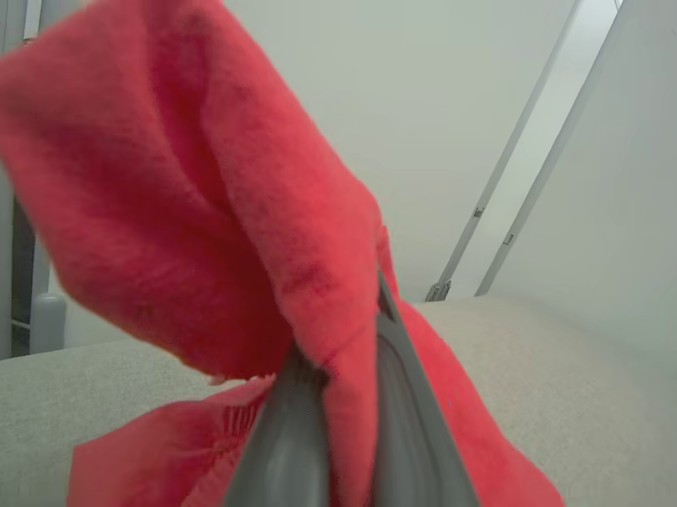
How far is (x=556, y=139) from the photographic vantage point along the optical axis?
910mm

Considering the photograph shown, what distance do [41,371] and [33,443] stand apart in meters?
0.075

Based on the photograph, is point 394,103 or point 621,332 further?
point 621,332

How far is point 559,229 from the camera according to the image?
894mm

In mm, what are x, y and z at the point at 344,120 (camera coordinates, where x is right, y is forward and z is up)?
(11, 625, 243)

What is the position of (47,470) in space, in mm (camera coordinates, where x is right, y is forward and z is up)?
(-164, 193, -123)

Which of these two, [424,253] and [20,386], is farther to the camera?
[424,253]

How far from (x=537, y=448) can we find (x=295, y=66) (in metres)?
0.581

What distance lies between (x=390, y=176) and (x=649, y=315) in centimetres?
66.5

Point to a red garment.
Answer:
(187, 211)

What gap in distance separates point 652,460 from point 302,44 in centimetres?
71.1

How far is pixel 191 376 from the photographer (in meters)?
0.288

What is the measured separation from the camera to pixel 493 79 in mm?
780

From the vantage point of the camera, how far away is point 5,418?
0.709 feet

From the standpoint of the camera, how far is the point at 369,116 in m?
0.653

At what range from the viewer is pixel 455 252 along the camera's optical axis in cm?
108.1

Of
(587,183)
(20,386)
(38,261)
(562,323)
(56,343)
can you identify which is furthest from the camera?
(587,183)

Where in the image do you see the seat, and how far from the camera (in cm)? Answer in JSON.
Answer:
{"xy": [611, 394], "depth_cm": 48.4}

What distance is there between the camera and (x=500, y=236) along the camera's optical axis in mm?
1035
